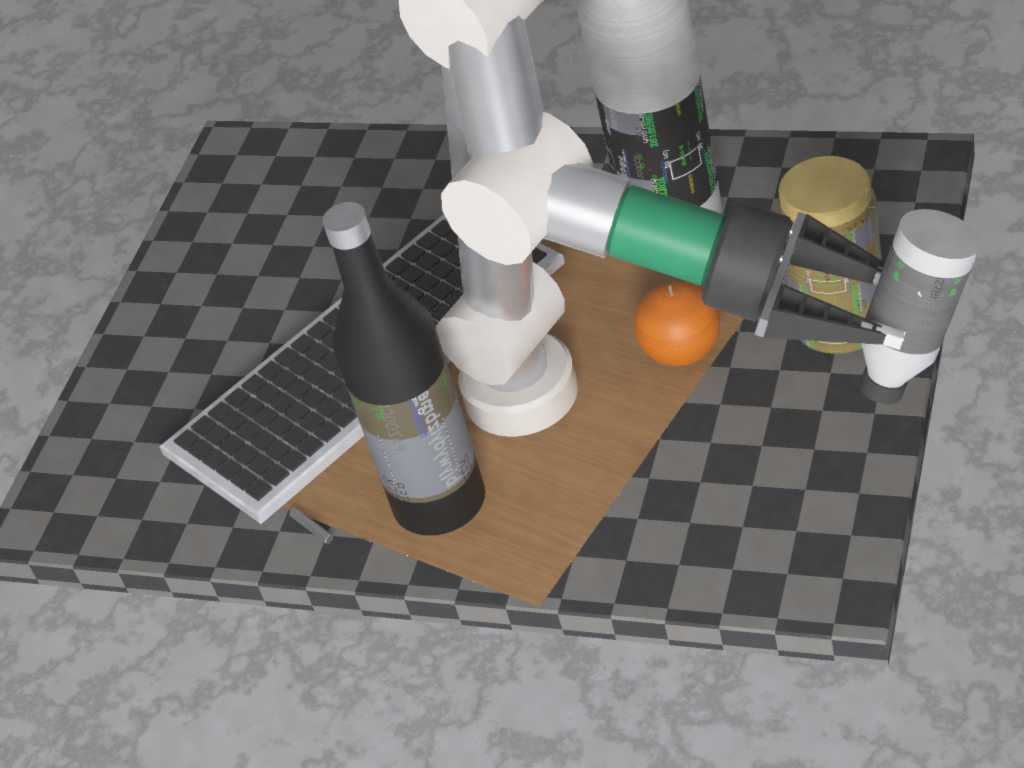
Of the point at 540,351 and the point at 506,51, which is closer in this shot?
the point at 506,51

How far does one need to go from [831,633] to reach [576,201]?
37.3 centimetres

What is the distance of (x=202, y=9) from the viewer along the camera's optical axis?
3514mm

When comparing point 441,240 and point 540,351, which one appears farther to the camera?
point 441,240

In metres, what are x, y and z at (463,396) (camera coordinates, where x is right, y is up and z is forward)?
(-0.039, -0.010, 1.685)

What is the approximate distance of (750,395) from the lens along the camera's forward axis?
1.666 m

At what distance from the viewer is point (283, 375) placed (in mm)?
1762

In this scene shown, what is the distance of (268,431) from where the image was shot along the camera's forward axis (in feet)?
5.656

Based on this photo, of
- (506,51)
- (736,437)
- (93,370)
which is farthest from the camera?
(93,370)

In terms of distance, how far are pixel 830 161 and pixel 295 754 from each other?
1.116 metres

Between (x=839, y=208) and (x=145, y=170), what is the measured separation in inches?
73.38

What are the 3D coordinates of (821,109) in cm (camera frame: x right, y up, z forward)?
(44.7, 39.7, 302.3)

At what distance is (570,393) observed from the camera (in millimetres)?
1683

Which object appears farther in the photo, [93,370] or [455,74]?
[93,370]

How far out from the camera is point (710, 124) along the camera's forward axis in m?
3.048

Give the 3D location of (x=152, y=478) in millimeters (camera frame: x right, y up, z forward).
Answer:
(-298, -78, 1733)

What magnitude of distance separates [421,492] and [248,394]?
0.235 metres

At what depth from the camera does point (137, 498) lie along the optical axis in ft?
5.644

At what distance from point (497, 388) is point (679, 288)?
0.166 meters

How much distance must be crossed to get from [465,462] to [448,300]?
0.755ft

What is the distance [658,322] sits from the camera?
166.3 cm

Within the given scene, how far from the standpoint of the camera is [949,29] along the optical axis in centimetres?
309.2

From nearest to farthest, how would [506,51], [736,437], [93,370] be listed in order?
[506,51], [736,437], [93,370]
